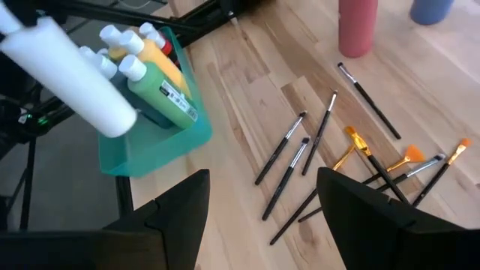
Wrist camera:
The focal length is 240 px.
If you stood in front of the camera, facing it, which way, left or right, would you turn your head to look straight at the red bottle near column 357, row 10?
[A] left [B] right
A

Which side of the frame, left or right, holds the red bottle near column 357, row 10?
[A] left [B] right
B

